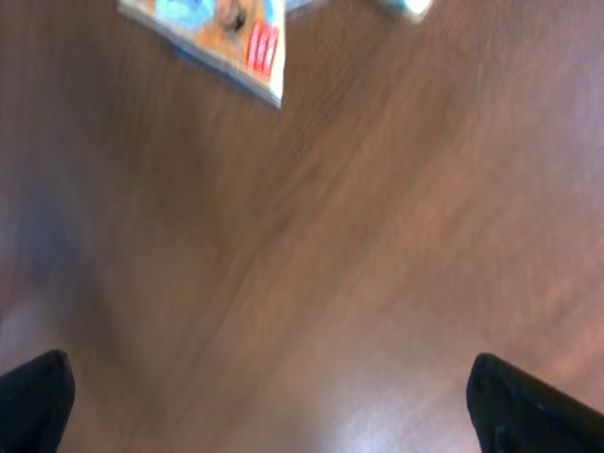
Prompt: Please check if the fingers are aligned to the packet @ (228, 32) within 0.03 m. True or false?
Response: False

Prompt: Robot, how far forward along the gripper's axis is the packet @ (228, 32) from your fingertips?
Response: 199 mm

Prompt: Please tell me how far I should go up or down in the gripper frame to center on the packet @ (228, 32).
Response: 75 mm up

